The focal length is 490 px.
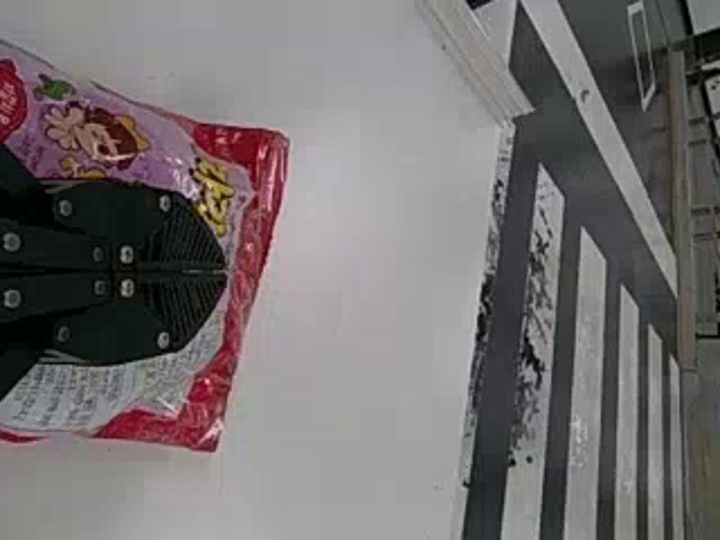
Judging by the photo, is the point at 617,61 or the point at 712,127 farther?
the point at 712,127

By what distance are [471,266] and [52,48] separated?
0.410m

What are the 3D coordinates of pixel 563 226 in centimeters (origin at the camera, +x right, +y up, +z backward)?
(124.0, 26.7, -292.5)

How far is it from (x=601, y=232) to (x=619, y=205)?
641 mm

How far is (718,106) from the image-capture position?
725.8 cm

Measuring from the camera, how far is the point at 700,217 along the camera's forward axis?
6.323 meters

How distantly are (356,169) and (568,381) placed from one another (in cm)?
273.4

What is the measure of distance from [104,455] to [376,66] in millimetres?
366

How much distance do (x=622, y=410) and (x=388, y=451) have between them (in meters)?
3.775

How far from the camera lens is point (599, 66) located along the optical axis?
394.7 cm

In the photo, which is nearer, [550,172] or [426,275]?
[426,275]

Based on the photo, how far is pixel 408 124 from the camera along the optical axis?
46.7 cm

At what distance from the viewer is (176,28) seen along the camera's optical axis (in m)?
0.295

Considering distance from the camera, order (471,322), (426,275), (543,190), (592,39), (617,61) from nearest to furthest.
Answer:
(426,275), (471,322), (543,190), (592,39), (617,61)

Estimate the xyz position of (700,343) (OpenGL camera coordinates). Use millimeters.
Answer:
(3915, -841, -5439)

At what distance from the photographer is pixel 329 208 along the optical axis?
0.375 metres

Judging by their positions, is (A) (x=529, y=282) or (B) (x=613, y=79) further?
(B) (x=613, y=79)

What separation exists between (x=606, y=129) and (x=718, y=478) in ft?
15.753

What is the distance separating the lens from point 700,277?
20.066 feet

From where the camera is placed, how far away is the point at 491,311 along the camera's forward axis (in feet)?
7.019

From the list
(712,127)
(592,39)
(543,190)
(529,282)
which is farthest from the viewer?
(712,127)

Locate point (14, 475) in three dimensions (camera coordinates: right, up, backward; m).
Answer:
(-0.149, -0.089, -0.215)

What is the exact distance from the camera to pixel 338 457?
1.173 feet
